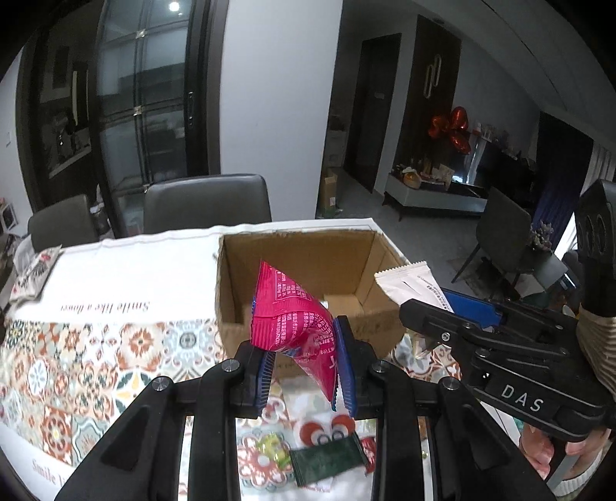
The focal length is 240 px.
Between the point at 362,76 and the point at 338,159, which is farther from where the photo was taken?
the point at 338,159

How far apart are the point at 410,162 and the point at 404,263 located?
2476 mm

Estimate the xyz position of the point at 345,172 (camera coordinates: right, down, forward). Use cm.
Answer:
(60.7, -135.2, 334.6)

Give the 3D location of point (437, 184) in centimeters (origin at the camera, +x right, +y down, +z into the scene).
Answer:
(138.7, -82.0, 211.4)

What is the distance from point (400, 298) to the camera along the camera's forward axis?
148mm

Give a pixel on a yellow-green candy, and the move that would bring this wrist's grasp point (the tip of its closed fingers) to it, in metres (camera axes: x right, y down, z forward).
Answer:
(273,451), offset (-0.037, 0.194, 0.086)

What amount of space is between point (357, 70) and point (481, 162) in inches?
84.97

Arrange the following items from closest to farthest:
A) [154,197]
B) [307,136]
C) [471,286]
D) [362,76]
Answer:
[154,197], [307,136], [471,286], [362,76]

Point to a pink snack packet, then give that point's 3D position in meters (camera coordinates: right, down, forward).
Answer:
(293, 312), at (-0.005, 0.022, 0.103)

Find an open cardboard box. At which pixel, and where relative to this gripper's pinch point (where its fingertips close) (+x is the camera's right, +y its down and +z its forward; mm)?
(246, 270), offset (-86, -23, 216)

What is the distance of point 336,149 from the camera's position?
3273 millimetres

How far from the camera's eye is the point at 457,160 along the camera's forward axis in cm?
227.2

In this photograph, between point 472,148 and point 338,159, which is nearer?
point 472,148

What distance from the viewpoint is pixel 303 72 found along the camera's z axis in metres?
0.95

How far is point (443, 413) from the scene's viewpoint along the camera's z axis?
0.177ft

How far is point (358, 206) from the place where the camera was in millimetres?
2454

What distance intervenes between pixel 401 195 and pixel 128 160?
234.0cm

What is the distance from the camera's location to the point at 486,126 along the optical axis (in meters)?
2.00

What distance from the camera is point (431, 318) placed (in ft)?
0.39

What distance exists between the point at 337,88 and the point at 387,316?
3.63m
